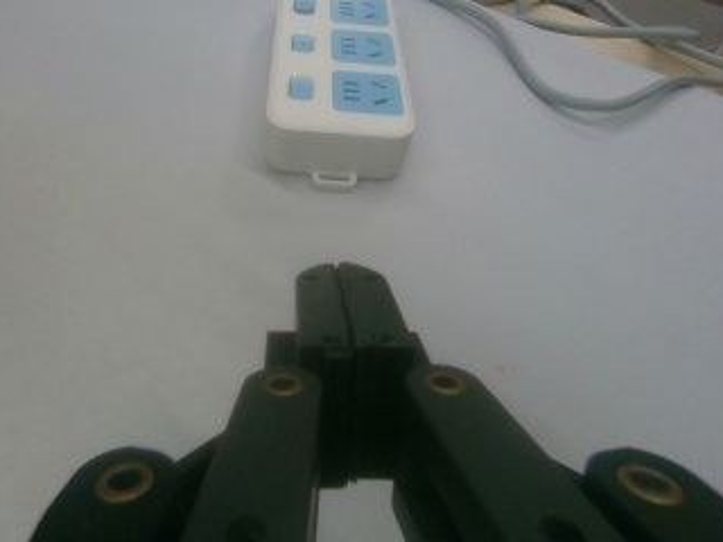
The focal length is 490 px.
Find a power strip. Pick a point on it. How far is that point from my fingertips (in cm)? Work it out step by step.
Where the fingertips would meet: pixel (331, 299), depth ≈ 11.2 cm
Power strip: pixel (337, 93), depth ≈ 24.3 cm
Ahead = object depth − fingertip depth = 24.3 − 11.2 = 13.1 cm
Right of the fingertips ≈ 1.3 cm
Down from the fingertips ≈ -9.4 cm
Total distance = √(ahead² + right² + down²) = √(13.1² + 1.3² + (-9.4)²) = 16.2 cm
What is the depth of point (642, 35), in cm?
35.1
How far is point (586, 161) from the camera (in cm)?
27.2
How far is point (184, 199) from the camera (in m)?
0.23
